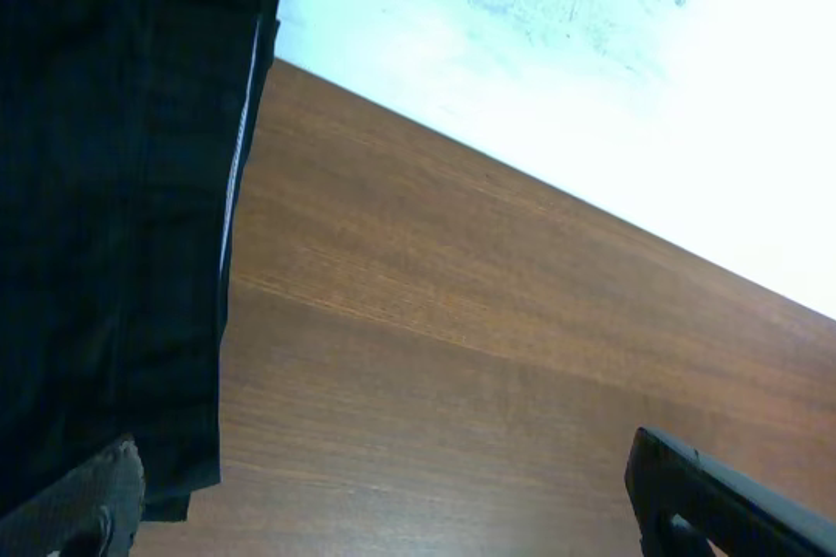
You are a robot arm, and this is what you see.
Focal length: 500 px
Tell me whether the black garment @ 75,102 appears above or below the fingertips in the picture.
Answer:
Above.
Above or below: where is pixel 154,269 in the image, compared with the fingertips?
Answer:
Above.
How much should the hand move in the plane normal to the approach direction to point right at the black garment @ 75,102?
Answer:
Left by 15.2cm and up by 4.3cm.
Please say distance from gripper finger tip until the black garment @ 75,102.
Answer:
~24.1cm.
